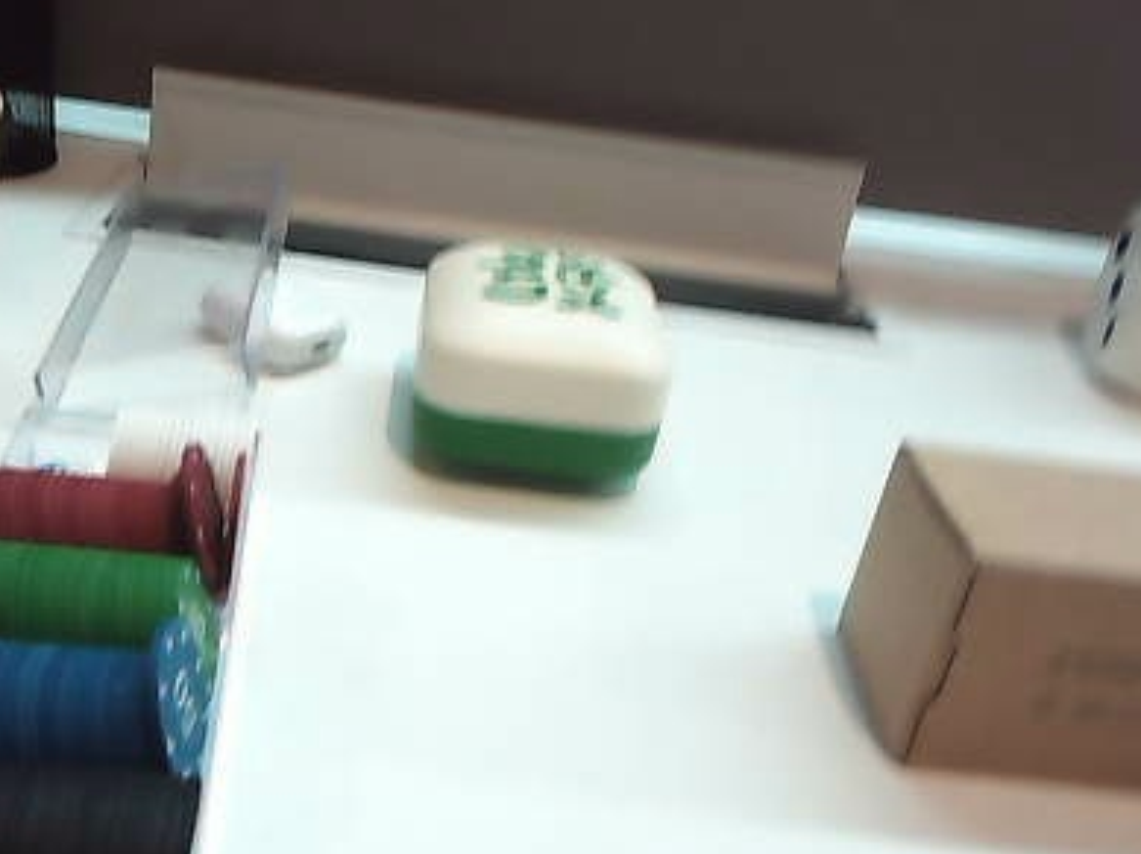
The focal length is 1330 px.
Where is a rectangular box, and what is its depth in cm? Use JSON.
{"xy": [1048, 620], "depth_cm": 33.3}
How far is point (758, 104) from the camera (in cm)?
70.4
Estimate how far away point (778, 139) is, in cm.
71.3
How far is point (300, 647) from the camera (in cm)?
37.4
